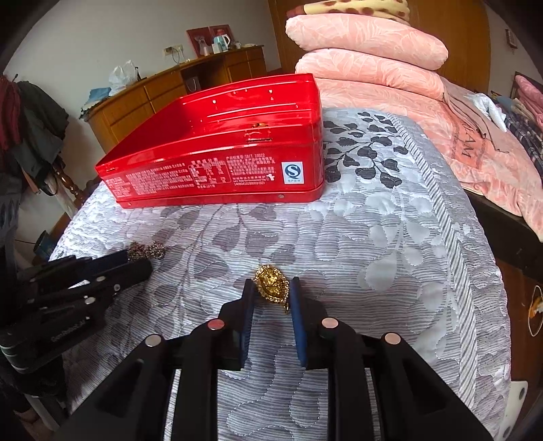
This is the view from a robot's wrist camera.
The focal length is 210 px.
<question>what is distance between the wooden sideboard at (176, 92) and the surface at (286, 255)
Measure in centimeters. Just the number.</question>
<answer>184.9</answer>
<question>Say the depth of the wooden sideboard at (176, 92). Measure in centimeters. Just the number.</question>
<answer>132.1</answer>
<question>what depth is the gold ornament at (273, 283) at
Measure in centimeters. Just the number.</question>
<answer>12.4</answer>
